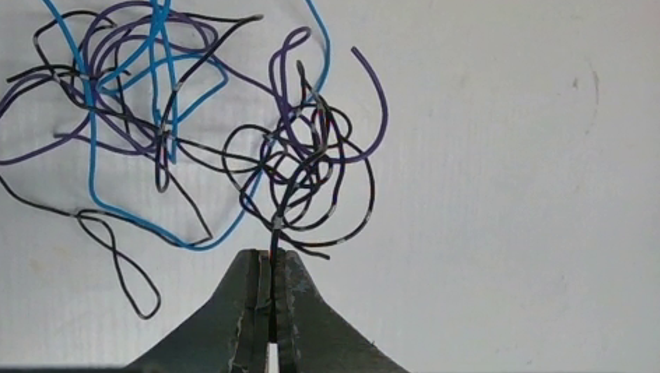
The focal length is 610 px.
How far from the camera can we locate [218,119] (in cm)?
26.2

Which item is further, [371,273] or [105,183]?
[371,273]

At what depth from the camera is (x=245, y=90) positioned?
26.6 centimetres

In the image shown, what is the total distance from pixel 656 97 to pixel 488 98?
0.127 meters

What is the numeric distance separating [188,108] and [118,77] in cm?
3.1

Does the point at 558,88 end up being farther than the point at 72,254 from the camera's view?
Yes

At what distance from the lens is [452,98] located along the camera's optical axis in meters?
0.315

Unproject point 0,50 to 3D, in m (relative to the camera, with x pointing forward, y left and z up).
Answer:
(0.221, 0.126, 0.052)

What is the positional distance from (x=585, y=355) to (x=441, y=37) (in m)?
0.216

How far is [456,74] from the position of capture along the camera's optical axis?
1.030 ft

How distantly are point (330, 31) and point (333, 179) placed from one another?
2.71 inches

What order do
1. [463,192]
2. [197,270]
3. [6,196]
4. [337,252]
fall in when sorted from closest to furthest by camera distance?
[6,196]
[197,270]
[337,252]
[463,192]

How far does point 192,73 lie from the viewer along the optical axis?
0.835 ft

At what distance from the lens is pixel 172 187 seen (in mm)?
257

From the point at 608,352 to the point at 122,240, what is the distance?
12.02 inches

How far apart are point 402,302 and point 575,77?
160mm

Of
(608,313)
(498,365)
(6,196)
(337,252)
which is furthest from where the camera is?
(608,313)

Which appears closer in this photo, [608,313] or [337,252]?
[337,252]

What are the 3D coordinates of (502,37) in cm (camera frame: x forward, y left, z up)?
(32.4, -8.9, 7.8)

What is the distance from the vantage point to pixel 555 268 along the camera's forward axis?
0.360 metres

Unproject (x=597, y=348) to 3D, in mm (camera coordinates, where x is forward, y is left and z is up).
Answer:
(384, -163, -99)

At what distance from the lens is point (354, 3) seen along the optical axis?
0.932 feet

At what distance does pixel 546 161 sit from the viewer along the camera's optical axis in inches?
13.68
